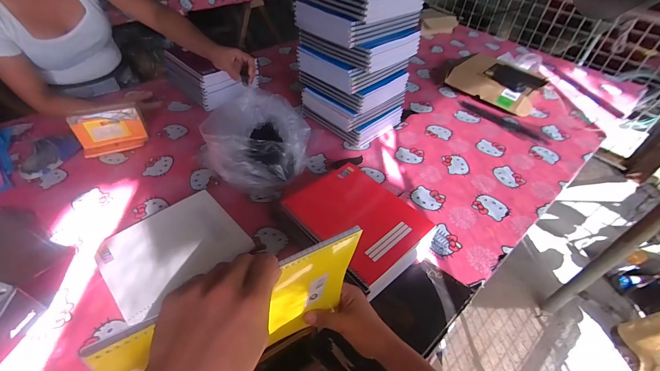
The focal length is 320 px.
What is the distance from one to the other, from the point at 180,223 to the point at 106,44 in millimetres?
771

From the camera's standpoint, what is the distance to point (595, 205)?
5.702ft

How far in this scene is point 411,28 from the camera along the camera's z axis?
0.82 m

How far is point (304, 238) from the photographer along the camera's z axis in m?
0.65

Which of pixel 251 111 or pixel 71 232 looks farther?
pixel 251 111

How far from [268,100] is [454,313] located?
688mm

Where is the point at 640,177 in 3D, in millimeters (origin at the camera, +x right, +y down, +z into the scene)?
(1551, -39, 1573)

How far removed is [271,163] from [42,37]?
0.77 metres

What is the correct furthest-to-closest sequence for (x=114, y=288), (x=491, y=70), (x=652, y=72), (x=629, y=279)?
(x=629, y=279), (x=652, y=72), (x=491, y=70), (x=114, y=288)

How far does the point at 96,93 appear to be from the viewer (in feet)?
3.60

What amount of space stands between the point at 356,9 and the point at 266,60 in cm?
79.6

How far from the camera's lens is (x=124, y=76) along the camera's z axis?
114.9cm

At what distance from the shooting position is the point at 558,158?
0.94m

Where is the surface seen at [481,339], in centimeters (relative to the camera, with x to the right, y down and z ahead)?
(71.0, 72.0, 147.8)

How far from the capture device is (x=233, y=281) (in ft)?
0.78

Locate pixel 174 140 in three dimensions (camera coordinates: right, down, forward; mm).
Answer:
(-467, -135, 949)

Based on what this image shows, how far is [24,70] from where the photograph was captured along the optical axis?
910 mm

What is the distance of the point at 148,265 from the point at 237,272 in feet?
1.55

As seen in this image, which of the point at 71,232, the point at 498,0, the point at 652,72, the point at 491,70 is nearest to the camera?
the point at 71,232

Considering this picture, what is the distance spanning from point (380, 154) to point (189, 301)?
2.496ft

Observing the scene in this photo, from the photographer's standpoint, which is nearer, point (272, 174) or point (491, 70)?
point (272, 174)

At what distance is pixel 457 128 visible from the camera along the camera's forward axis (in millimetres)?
1033
